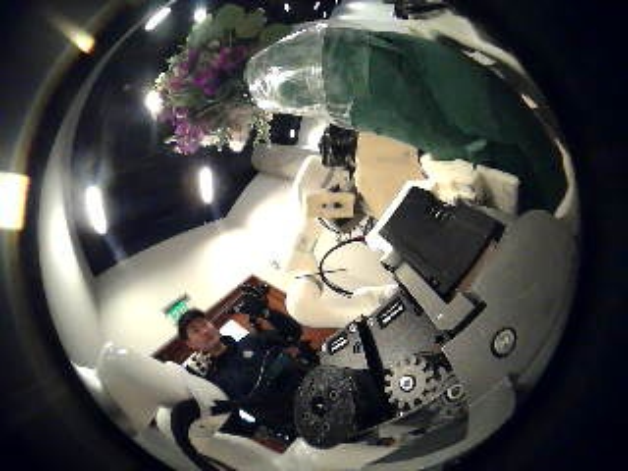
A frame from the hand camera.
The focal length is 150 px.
**Question:** Find the depth of pixel x=238, y=279. Give it in metres.
**Answer:** 1.67 m

**Question:** Compute the depth of pixel x=411, y=165 in camera coordinates. Give it in metres.
**Answer:** 0.16 m

**Question:** Estimate the camera's range to pixel x=373, y=283. Give it in metres.
**Answer:** 1.94 m

